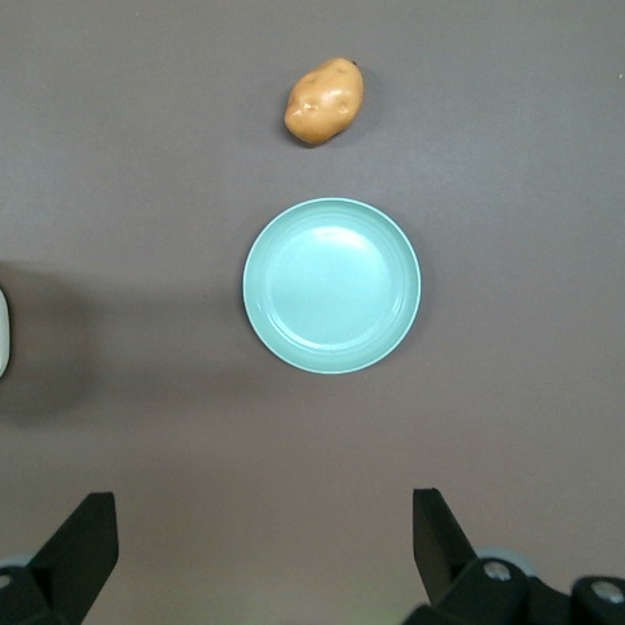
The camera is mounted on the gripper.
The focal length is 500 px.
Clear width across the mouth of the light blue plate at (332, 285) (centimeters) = 18.5
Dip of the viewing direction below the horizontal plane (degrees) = 81
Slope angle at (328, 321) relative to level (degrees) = 0
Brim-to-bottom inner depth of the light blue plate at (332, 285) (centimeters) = 1.5
